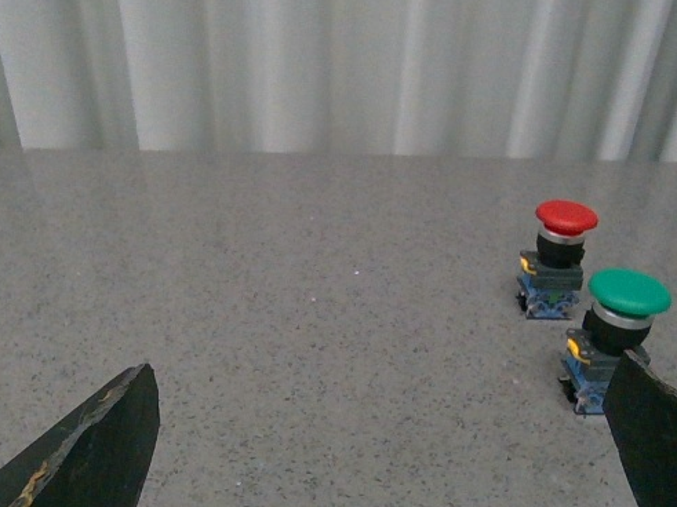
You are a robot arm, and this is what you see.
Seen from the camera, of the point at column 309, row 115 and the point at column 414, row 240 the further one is the point at column 309, row 115.
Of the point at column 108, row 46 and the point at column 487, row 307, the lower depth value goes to the point at column 487, row 307.
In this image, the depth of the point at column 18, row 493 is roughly 6.5 centimeters.
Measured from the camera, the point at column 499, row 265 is 44.1 centimeters away.
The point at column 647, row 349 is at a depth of 35.5 centimeters.
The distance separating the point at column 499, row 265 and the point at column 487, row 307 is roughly 6.5 centimeters.
